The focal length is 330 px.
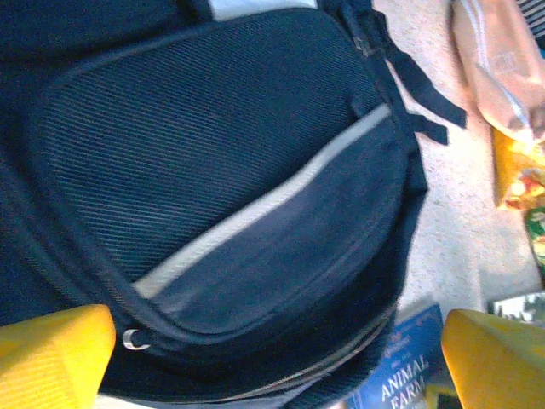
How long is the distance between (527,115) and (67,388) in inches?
20.77

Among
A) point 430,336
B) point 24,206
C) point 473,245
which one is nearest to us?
point 24,206

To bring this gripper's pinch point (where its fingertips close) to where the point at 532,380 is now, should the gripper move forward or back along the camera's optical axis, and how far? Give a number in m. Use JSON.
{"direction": "back", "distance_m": 0.031}

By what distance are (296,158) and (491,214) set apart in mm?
374

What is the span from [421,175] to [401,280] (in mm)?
107

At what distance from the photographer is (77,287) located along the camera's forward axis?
0.15 meters

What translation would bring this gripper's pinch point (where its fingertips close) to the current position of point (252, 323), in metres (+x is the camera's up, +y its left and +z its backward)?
(-0.032, 0.012, -0.091)

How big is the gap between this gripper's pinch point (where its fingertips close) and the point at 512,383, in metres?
0.05

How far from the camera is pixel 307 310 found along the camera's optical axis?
220mm

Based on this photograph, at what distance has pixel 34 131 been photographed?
0.14m

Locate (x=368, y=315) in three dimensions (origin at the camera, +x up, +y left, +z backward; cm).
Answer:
(-7.6, -6.5, -22.4)

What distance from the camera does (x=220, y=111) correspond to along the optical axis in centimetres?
18.4

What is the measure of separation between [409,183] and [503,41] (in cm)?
30.3

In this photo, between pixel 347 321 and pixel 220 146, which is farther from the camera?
pixel 347 321

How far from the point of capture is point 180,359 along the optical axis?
0.586 feet

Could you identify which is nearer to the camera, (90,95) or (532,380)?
(532,380)

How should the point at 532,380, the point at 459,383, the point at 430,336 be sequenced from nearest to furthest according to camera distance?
the point at 532,380
the point at 459,383
the point at 430,336

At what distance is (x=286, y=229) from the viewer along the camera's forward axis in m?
0.20

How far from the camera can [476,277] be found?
16.41 inches

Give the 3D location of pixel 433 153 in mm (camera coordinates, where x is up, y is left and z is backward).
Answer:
(60, -194, -397)

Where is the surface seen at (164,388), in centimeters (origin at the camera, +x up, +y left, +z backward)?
(-9.2, 5.4, -16.4)

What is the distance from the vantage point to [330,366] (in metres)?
0.21

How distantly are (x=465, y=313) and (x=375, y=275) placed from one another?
0.17 m

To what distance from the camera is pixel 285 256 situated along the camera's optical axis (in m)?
0.20

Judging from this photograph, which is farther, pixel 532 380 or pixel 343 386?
pixel 343 386

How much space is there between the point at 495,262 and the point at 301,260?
371 mm

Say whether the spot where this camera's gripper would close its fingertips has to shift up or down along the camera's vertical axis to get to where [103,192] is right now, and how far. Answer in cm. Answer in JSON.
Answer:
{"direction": "up", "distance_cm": 4.0}
